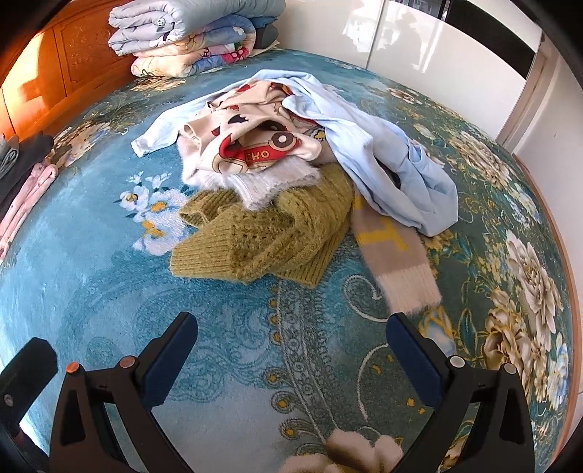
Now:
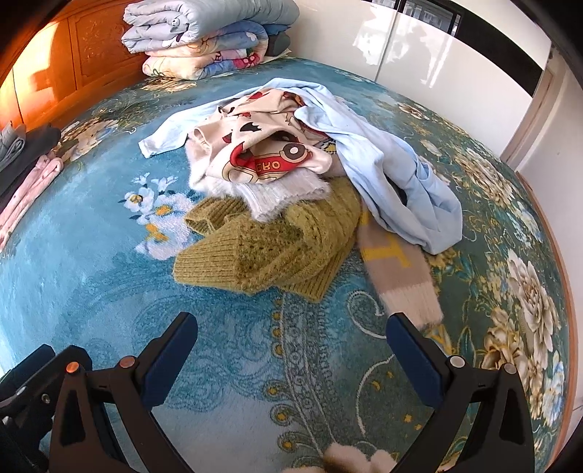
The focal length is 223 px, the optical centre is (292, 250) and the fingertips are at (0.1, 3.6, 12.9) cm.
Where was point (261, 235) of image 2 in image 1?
[253, 223]
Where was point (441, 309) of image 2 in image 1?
[439, 291]
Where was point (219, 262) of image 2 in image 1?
[214, 253]
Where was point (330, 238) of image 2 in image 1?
[321, 223]
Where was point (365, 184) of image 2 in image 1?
[356, 168]
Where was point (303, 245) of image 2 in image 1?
[295, 231]
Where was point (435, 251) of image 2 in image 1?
[432, 234]
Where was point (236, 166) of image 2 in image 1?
[226, 158]
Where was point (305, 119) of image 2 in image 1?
[293, 108]
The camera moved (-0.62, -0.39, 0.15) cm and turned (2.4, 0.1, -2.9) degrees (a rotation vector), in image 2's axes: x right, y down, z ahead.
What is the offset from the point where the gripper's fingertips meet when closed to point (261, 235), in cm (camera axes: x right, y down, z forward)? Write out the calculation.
Same point in image 1: (253, 223)
Lens distortion: small
With the camera's turn undone = (253, 223) rotated by (-2.4, -0.1, 2.9) degrees = (254, 230)
Parallax in x = 254 − 261 = -7 px, too small to triangulate
Estimated depth ≈ 19.1 cm
Right of the camera = (x − centre x) × depth ÷ focal length = (261 − 292) × 19.1 ÷ 223 = -2.7 cm
Down from the camera = (y − centre y) × depth ÷ focal length = (235 − 250) × 19.1 ÷ 223 = -1.3 cm
Offset = (right, down, depth) − fingertips = (-2.7, -1.3, 19.1) − (0.1, 3.6, 12.9) = (-2.8, -4.9, 6.2) cm
Is that point where the fingertips would close? no
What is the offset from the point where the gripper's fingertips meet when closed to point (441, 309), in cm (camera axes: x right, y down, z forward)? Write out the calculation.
Same point in image 1: (439, 291)
Lens distortion: too large to triangulate
Estimated depth ≈ 20.5 cm
Right of the camera ≈ 16.8 cm
Down from the camera ≈ 6.6 cm
Offset = (right, down, depth) − fingertips = (16.8, 6.6, 20.5) − (0.1, 3.6, 12.9) = (16.7, 3.0, 7.6) cm
Is that point where the fingertips would close? no
